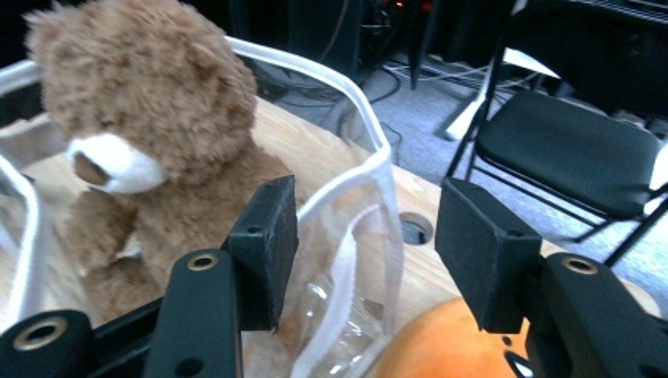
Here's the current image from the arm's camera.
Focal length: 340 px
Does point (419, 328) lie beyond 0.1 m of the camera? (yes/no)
yes
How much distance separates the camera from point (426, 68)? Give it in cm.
Around 193.1 cm.
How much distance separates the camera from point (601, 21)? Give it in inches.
21.7 in from the camera.
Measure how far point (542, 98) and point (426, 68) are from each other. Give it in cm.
Roughly 107.0 cm in a straight line.
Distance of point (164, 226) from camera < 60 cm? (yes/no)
yes
